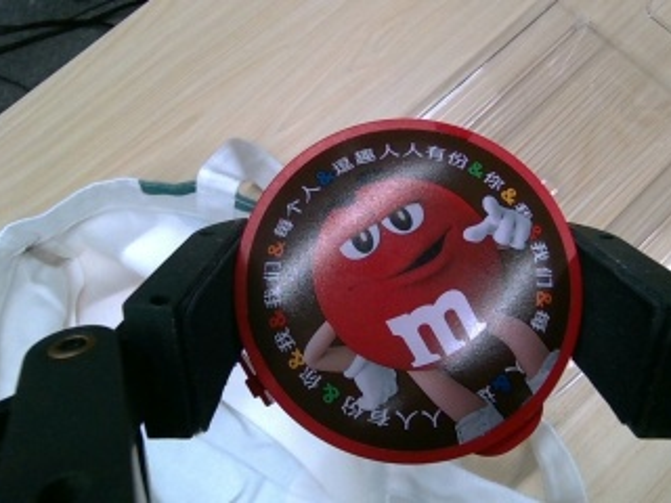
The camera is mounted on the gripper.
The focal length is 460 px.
<question>Please tell me the depth of the spot at pixel (154, 34) as seen from the camera.</question>
<answer>approximately 38.6 cm</answer>
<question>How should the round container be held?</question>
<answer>Grip it gently by its sides.</answer>
<question>The white tote bag seen at (55, 260) or the red lid seen at (409, 286): which one is nearer the camera?</question>
<answer>the red lid</answer>
<question>Quick check: how far is the red lid seen at (409, 286) from the spot at pixel (63, 154)?</question>
<answer>approximately 37.6 cm</answer>
<question>the depth at the spot at pixel (3, 51)?</question>
<answer>approximately 124.1 cm</answer>
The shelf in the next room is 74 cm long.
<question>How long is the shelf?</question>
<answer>The shelf is 74 cm long.</answer>
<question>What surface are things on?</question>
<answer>A light wooden tabletop.</answer>
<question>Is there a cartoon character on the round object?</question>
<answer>Yes, a cartoon character is printed on it.</answer>
